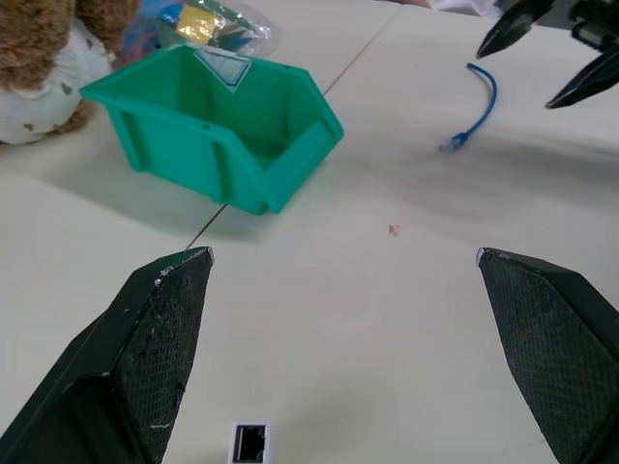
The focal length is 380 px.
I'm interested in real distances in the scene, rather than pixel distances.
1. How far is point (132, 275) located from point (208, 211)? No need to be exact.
233mm.
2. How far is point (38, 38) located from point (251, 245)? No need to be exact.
224mm.
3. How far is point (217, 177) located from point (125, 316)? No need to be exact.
227mm.
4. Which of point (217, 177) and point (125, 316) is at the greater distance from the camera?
Point (217, 177).
